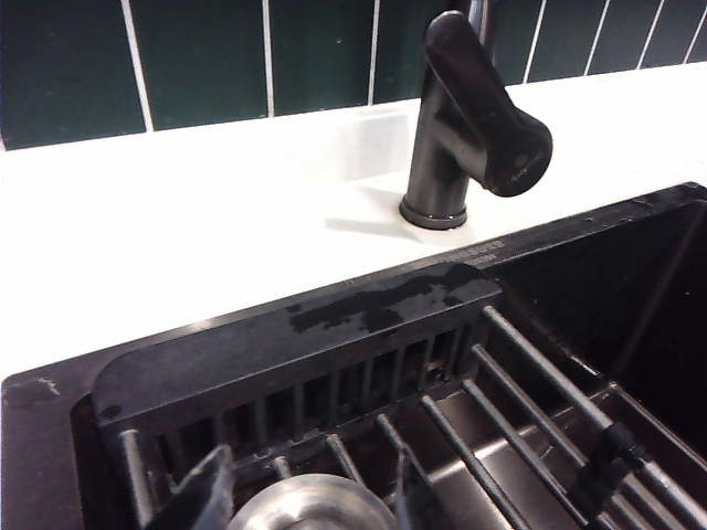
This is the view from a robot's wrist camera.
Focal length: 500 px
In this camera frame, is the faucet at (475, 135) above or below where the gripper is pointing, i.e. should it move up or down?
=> Up.
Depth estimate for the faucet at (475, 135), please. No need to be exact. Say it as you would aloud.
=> Twenty-six centimetres.
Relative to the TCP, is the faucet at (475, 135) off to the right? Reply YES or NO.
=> YES.
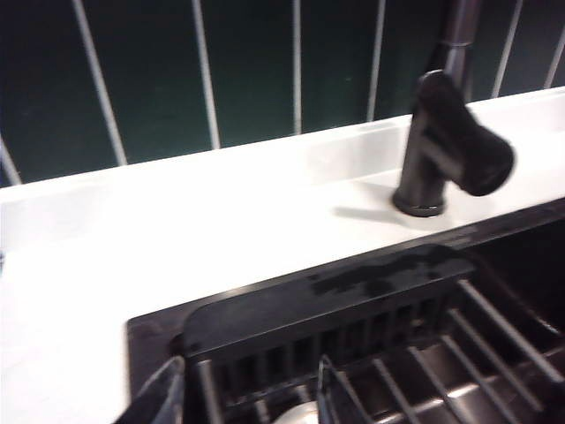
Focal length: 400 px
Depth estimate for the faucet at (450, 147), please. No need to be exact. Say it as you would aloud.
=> Twenty-seven centimetres.
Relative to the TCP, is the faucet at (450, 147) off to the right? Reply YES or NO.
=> YES.
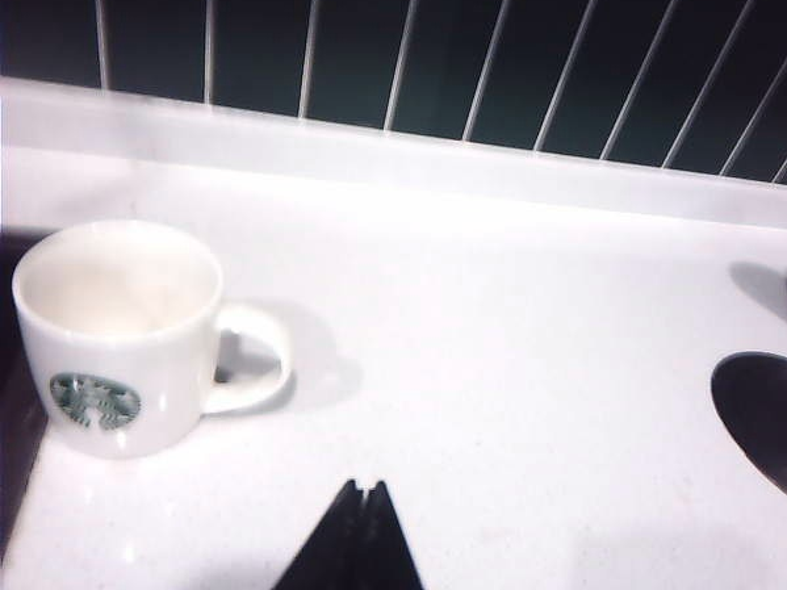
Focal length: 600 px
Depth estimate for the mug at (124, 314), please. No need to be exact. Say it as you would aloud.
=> Thirty centimetres.
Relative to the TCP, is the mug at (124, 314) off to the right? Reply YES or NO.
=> NO.
